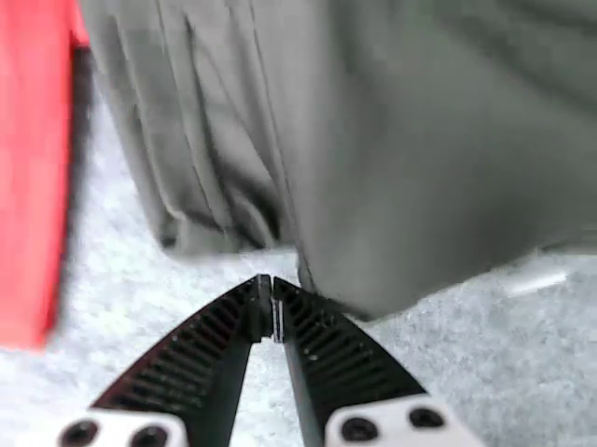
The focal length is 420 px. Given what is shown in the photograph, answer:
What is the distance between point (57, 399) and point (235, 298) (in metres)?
0.103

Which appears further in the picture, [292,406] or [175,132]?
[292,406]

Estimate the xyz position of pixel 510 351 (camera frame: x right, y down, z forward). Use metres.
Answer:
(0.082, 0.049, 0.157)

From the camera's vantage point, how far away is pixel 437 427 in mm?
73

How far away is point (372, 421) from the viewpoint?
2.86 inches

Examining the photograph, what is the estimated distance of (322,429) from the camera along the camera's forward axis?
0.074m

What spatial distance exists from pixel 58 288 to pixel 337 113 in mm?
111

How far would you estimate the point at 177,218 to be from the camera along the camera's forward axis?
13.7 centimetres

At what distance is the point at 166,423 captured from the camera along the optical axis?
0.072m

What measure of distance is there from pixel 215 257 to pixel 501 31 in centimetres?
10.8

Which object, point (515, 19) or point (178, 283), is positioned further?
point (178, 283)

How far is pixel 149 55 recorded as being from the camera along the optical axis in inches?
4.71

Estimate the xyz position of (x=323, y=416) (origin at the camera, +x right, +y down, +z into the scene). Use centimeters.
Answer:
(0.6, 3.6, 7.6)

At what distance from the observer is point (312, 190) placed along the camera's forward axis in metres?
0.130

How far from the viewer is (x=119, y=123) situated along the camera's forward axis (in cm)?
12.7

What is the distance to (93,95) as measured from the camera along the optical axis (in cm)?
12.4

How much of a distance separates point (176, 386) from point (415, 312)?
0.314 ft

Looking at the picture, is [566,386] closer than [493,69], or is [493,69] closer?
[493,69]

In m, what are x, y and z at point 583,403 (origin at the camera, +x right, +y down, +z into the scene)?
(0.116, 0.073, 0.165)

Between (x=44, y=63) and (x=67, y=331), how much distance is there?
94 millimetres

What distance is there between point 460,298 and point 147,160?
0.115 m
